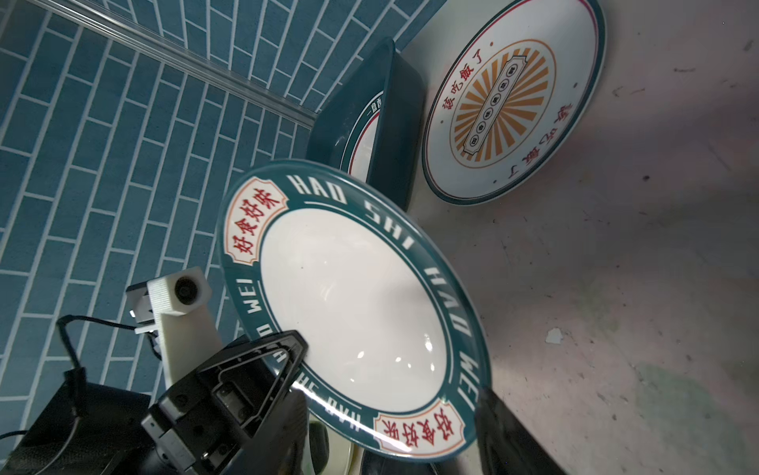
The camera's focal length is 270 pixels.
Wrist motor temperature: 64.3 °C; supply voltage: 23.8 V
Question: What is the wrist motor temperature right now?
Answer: The wrist motor temperature is 64.3 °C.

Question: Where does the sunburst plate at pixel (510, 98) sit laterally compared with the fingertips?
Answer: 120mm right

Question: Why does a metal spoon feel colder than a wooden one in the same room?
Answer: Metal conducts heat away from your hand faster than wood does.

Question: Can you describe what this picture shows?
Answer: A robot gripper is at a white plate with a teal rim and red Chinese lettering, with another decorated plate and a dark teal container on a worn pale surface beside blue tiles.

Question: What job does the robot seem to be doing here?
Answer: Picking up or moving plates

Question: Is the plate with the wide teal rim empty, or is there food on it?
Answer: The plate is empty.

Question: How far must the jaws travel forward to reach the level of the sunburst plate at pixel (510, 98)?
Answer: 220mm

